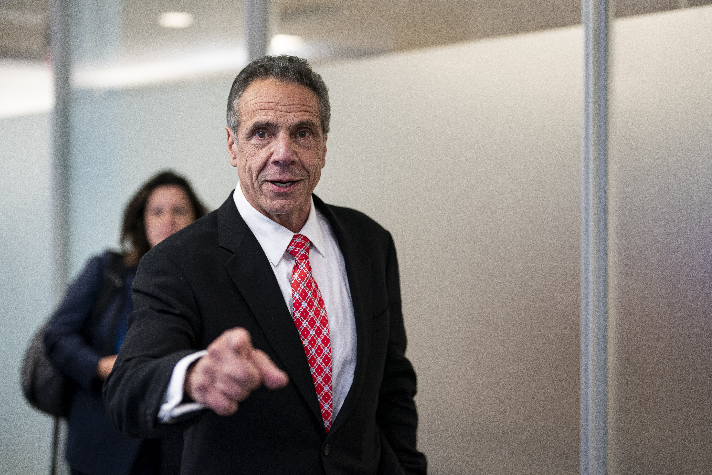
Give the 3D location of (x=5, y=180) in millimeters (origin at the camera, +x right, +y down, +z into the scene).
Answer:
(-2477, -406, 4711)

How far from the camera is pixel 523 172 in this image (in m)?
2.40

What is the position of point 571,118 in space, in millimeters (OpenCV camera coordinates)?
(749, -412, 2314)

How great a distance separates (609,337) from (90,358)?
2.05 metres

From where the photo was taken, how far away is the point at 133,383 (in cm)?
122

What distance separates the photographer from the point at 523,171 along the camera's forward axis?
240 centimetres

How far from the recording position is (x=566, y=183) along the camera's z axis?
232cm

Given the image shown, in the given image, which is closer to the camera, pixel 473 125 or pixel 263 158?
pixel 263 158

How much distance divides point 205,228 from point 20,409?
12.7 feet

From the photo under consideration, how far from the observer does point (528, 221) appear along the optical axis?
2393 mm

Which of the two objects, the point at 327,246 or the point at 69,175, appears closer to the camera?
the point at 327,246

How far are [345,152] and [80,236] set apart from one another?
2542mm

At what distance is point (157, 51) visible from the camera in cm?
396

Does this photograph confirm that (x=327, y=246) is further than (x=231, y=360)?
Yes

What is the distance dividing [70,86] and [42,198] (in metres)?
0.80

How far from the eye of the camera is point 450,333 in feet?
8.43

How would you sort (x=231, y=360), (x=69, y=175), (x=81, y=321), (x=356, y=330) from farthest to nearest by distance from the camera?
(x=69, y=175)
(x=81, y=321)
(x=356, y=330)
(x=231, y=360)

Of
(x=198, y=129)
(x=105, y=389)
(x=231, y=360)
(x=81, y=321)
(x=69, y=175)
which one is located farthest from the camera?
(x=69, y=175)

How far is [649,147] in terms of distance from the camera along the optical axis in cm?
220

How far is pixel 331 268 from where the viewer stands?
1723mm

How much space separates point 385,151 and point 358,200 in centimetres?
23

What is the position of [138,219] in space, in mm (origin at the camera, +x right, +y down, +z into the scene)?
(-1031, -83, 3158)

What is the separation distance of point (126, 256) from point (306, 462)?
6.12 ft
